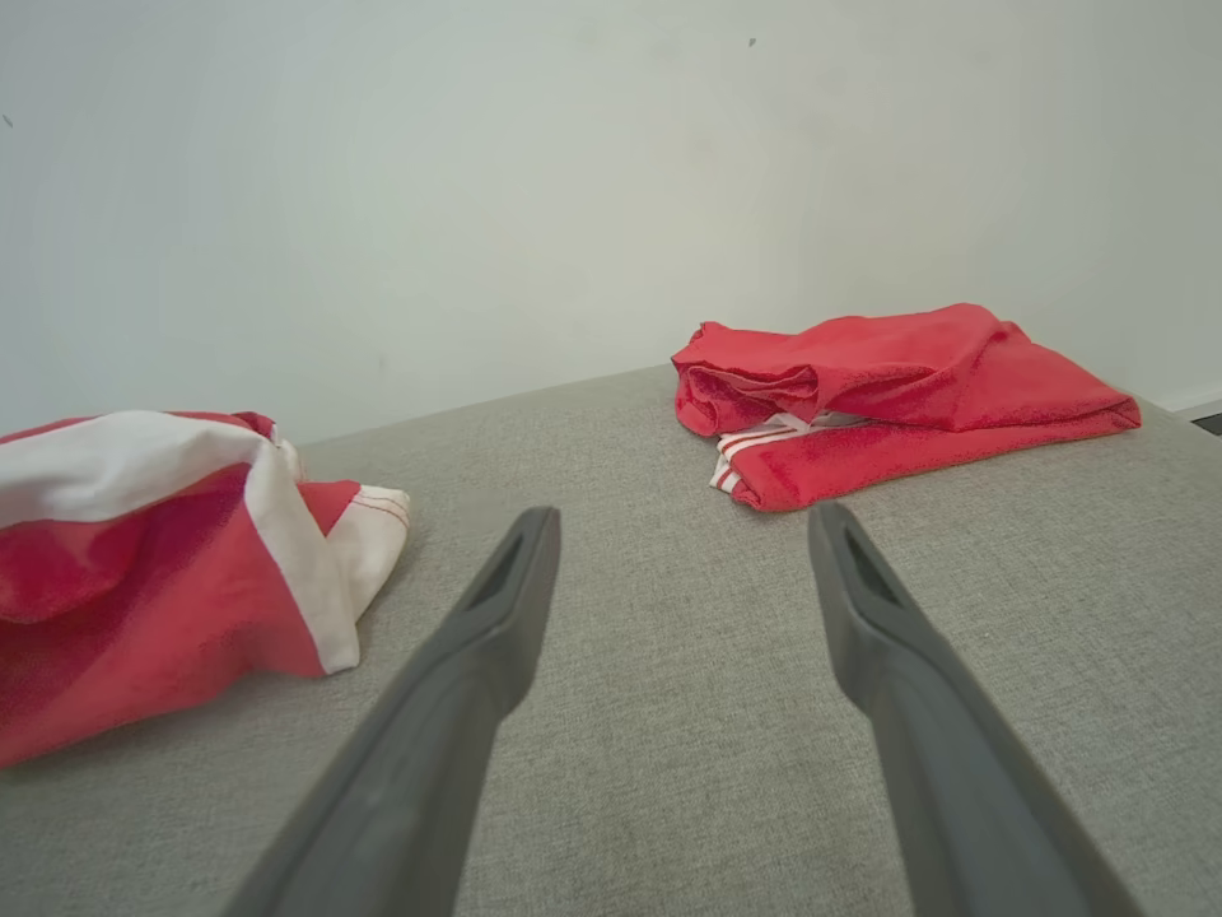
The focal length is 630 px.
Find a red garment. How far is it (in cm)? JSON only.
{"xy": [884, 399], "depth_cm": 28.6}
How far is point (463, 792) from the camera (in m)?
0.07
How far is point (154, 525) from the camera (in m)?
0.21
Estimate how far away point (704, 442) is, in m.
0.34
